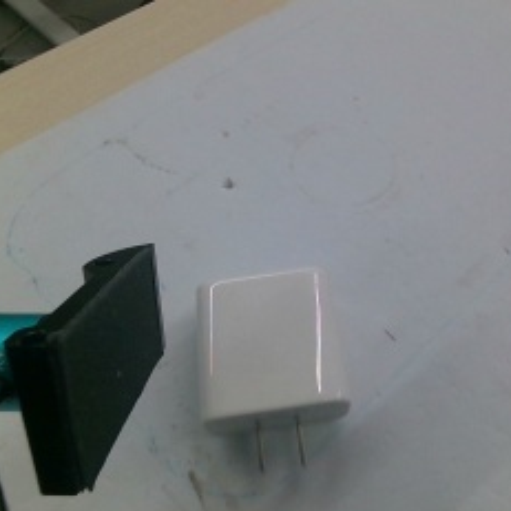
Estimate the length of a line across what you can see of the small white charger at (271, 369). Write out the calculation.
Physical size ≈ 4.3 cm
Edges: (200, 379), (341, 361)
Apparent size = sqrt((341 - 200)^2 + (379 - 361)^2) = 142 px
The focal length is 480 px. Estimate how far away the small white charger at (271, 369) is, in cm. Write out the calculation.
Depth = focal length * physical size / apparent size = 480 * 4.3 / 142 = 14.5 cm
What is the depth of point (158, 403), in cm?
16.9
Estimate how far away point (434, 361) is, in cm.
17.7
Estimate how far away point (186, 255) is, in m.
0.202
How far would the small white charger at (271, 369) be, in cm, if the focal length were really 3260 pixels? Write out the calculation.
Depth = focal length * physical size / apparent size = 3260 * 4.3 / 142 = 98.7 cm
